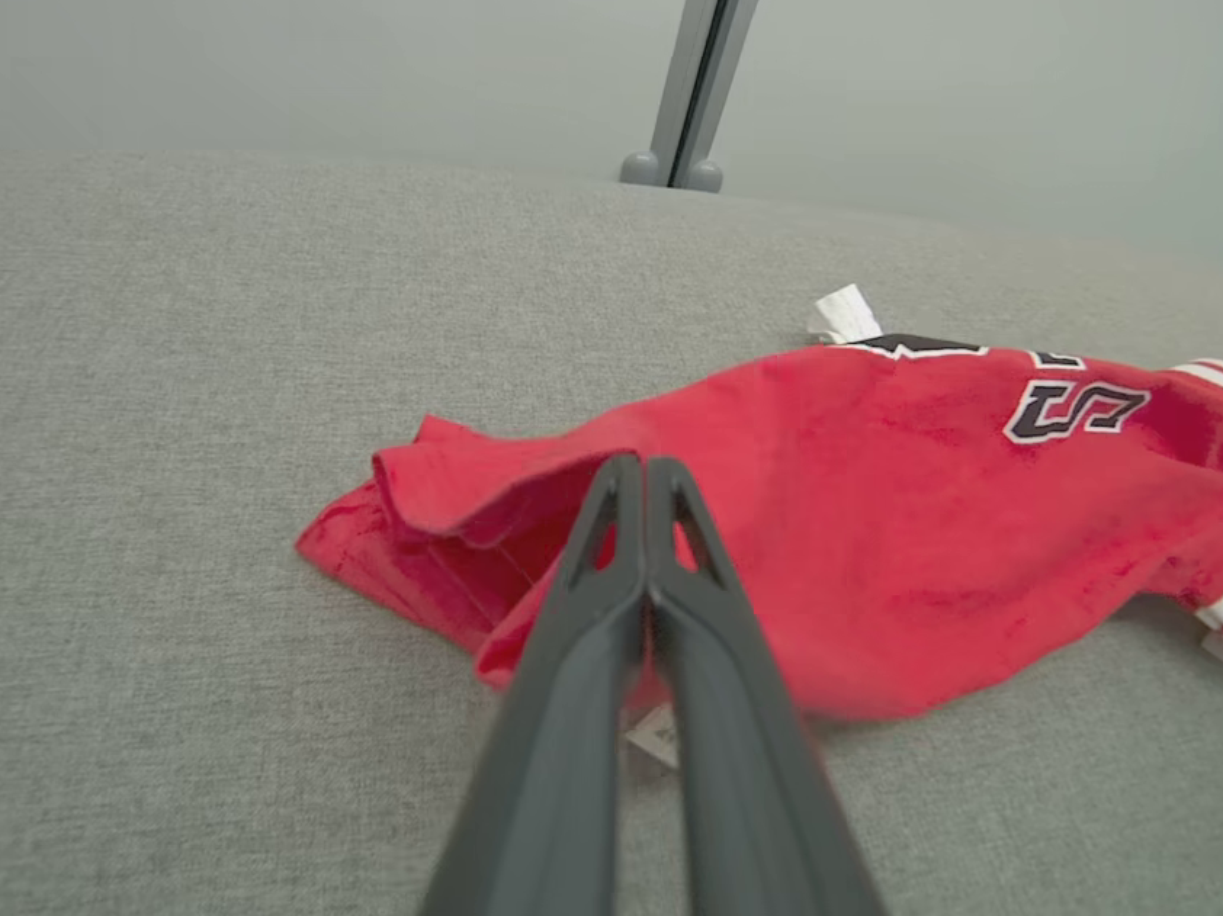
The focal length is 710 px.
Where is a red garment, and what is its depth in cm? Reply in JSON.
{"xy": [960, 489], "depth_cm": 25.3}
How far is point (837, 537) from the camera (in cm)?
22.8
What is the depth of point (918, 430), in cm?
25.7
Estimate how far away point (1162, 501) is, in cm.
26.6
